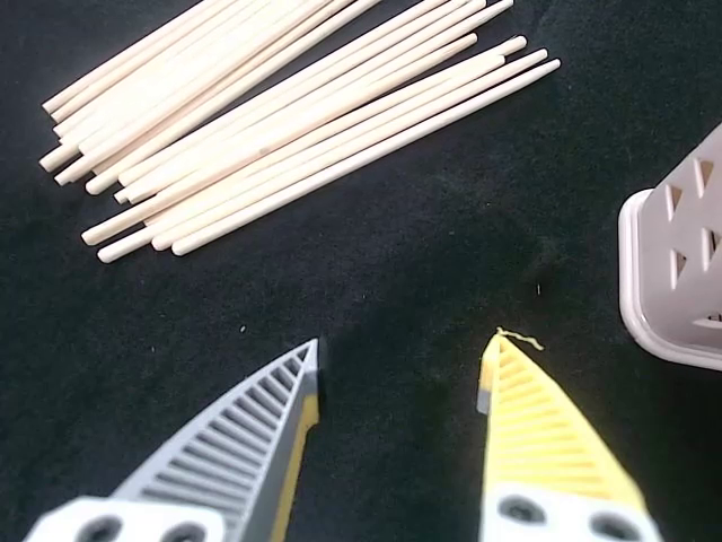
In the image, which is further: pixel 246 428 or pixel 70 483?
pixel 70 483

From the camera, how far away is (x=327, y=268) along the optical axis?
19.6cm

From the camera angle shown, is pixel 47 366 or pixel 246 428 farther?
pixel 47 366

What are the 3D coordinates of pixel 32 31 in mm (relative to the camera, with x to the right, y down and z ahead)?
(-142, -105, 229)

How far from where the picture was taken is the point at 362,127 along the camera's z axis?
0.216 metres

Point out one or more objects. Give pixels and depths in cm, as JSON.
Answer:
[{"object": "basket", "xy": [677, 281], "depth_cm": 16.7}]

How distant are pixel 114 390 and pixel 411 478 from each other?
0.344 feet

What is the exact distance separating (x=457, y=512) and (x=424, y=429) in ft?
0.089

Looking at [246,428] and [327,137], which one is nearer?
[246,428]

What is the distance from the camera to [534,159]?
21.8 cm

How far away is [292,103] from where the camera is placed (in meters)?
0.220

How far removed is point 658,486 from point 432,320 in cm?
9.3

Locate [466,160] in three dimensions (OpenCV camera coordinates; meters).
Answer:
(0.049, -0.044, 0.216)

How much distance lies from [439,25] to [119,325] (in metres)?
0.189

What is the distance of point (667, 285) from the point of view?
17.3 centimetres

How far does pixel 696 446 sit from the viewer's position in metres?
0.179

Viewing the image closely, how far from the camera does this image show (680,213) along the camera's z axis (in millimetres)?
172

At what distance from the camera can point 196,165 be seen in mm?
206
